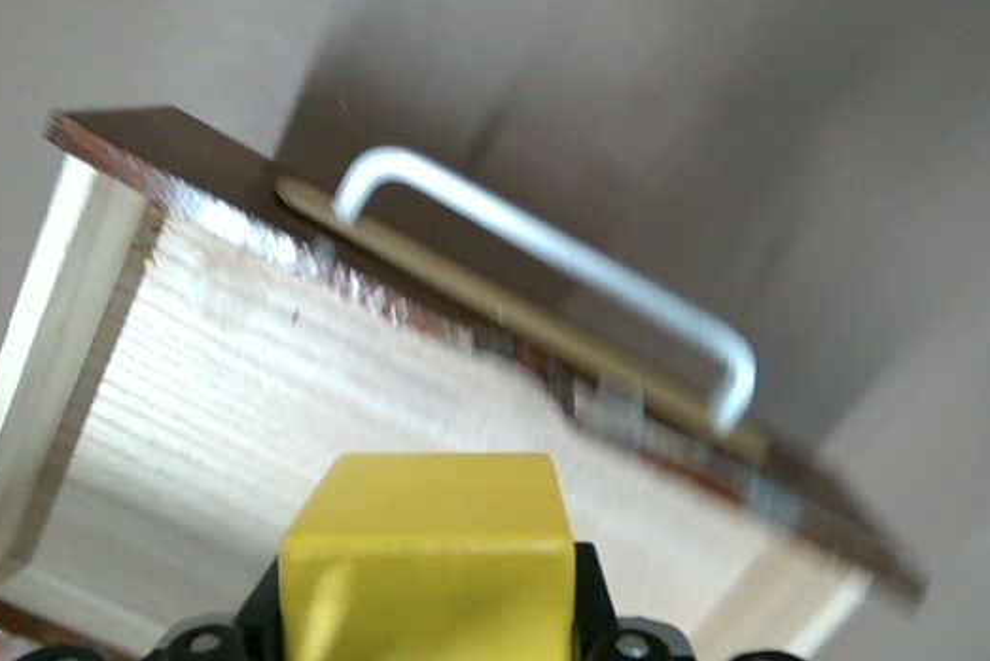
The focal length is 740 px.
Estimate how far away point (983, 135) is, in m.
0.366
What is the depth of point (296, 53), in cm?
37.1
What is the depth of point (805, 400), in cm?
42.4
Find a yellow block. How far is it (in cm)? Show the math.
Position in the image: (430, 563)
Endpoints: (282, 610), (572, 610)
Size in the image = 572 - 282 = 290 px
Real size ≈ 5.1 cm
Distance = focal length × real size / size in the image = 740 × 5.1 / 290 = 13.0 cm
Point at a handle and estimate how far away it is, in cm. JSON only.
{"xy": [383, 165], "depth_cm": 24.7}
